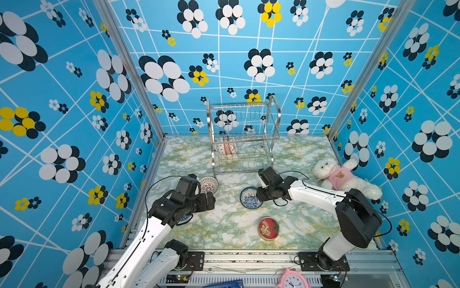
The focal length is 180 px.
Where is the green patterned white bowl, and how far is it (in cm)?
(220, 147), 98.8 cm
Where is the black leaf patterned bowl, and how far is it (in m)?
(227, 151), 1.002 m
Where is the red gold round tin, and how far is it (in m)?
(268, 228), 0.806 m
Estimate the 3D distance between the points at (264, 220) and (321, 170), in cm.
43.1
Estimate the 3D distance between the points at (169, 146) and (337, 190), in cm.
102.9
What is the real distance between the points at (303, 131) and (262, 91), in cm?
44.7
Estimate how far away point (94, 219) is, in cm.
69.7
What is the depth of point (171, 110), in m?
1.112
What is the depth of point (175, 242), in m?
0.684
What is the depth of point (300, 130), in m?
1.248
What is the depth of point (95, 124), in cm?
69.3
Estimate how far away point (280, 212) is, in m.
0.890
